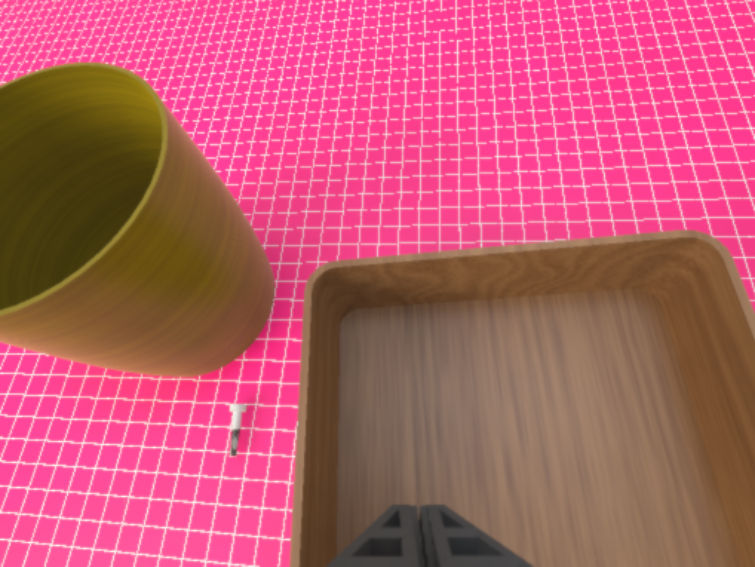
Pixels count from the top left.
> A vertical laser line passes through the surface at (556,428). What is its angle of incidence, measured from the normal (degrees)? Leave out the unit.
0
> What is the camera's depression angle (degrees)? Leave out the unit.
65
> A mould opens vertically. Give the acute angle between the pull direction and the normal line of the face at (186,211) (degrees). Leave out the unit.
90
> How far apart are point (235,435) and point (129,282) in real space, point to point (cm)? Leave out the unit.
9.7
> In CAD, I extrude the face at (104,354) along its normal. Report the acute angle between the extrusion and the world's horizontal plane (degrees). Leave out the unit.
2
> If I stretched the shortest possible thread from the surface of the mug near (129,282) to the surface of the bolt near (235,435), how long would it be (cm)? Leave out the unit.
2.0
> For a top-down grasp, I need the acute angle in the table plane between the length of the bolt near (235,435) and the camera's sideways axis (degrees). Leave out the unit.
88
